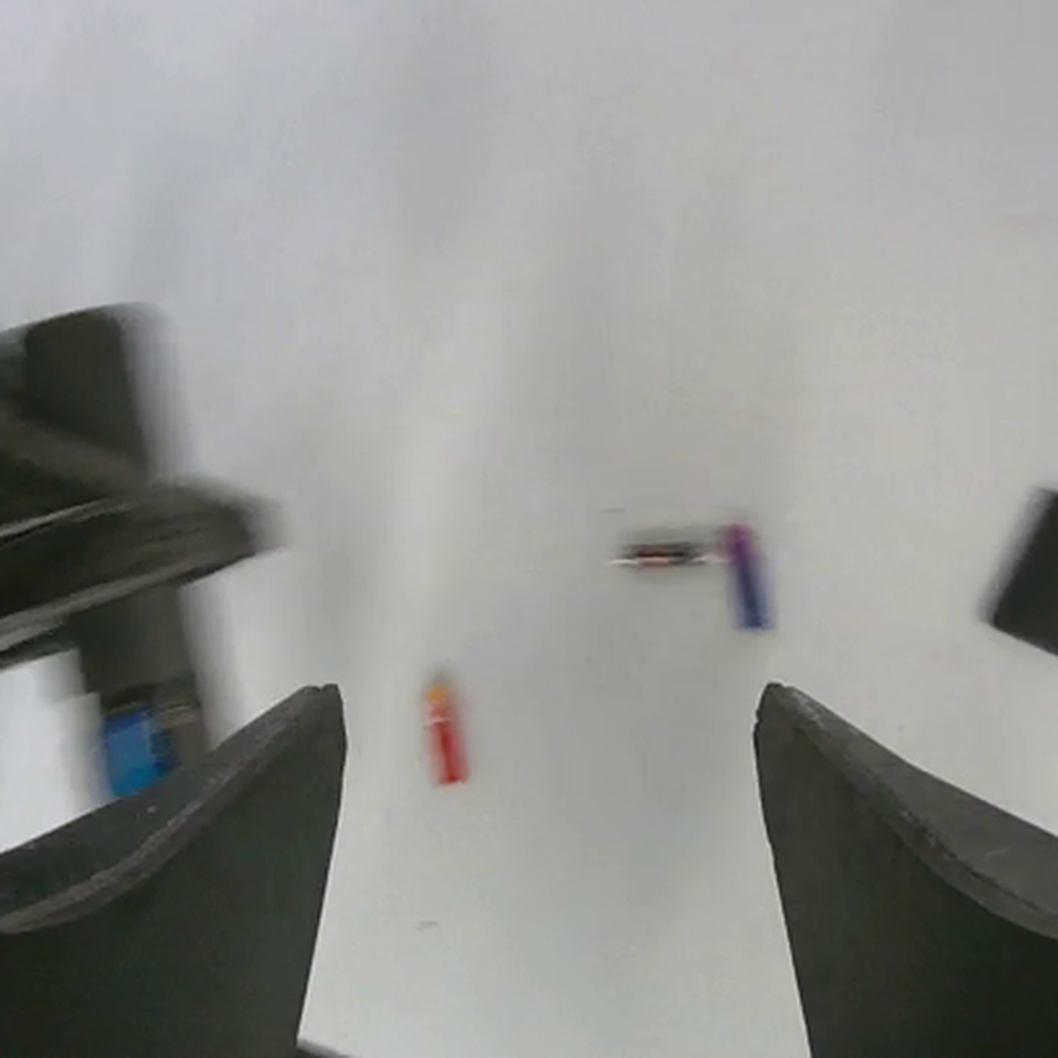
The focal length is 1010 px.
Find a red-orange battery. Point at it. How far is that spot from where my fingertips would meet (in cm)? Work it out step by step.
Where the fingertips would meet: at (547, 711), depth ~ 14.9 cm
Red-orange battery: at (450, 759), depth ~ 42.4 cm
Ahead = object depth - fingertip depth = 42.4 - 14.9 = 27.5 cm
Right of the fingertips ~ -4.3 cm
Down from the fingertips ~ 5.1 cm
Total distance = sqrt(ahead**2 + right**2 + down**2) = sqrt(27.5**2 + (-4.3)**2 + 5.1**2) = 28.3 cm
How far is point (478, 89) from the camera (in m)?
0.491
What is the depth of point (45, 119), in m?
0.574
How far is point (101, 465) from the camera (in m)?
0.235
